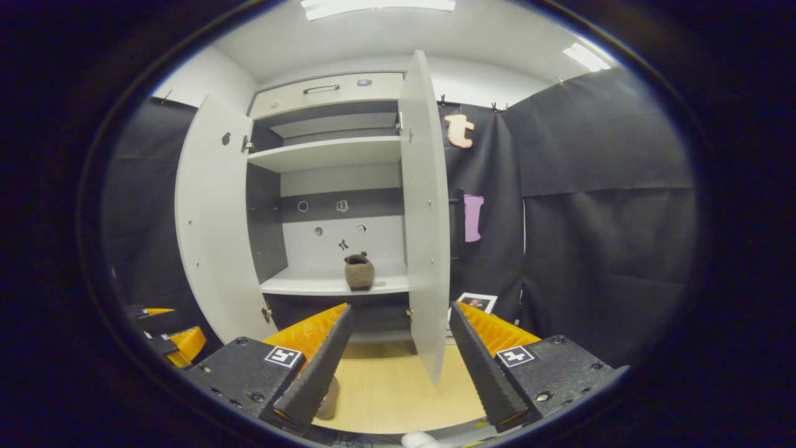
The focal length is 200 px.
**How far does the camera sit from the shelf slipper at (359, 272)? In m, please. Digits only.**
0.506

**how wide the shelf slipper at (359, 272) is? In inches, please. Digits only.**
3.3

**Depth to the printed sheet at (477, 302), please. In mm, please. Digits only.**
766

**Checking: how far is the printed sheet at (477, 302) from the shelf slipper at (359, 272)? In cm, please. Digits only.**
57.2

